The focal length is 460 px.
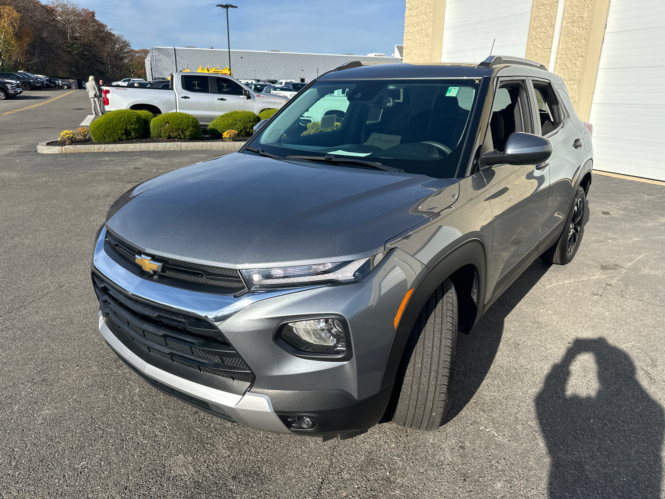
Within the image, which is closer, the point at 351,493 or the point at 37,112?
the point at 351,493

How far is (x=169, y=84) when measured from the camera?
17266 millimetres

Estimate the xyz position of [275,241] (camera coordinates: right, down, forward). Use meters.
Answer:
(-0.23, -0.03, 1.87)

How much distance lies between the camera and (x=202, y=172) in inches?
110

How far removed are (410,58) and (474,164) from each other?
14.8 meters

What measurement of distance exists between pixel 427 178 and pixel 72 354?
2.54 meters

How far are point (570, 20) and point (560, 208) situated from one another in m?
9.05

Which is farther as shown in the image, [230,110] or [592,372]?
[230,110]

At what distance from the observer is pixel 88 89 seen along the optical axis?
18.0m

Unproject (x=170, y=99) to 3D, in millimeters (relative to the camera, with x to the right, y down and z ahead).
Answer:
(-4955, -4587, 14031)

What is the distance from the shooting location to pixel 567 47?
1073 cm

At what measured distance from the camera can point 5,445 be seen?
2.27 m

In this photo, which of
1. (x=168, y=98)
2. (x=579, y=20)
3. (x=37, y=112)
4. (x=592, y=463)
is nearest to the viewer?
(x=592, y=463)

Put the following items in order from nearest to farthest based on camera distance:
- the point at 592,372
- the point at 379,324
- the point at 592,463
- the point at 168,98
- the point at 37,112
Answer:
the point at 379,324, the point at 592,463, the point at 592,372, the point at 168,98, the point at 37,112

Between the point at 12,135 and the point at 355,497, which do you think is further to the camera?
the point at 12,135

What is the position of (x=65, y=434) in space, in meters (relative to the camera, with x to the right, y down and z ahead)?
(-1.36, 0.94, 2.34)

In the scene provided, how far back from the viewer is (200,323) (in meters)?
1.82

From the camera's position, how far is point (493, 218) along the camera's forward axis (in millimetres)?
2588

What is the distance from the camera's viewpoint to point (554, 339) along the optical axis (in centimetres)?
336

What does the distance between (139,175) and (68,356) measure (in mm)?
6304

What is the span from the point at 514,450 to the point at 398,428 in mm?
578

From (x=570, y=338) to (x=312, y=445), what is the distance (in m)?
2.16

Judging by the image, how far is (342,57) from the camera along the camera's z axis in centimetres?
6731
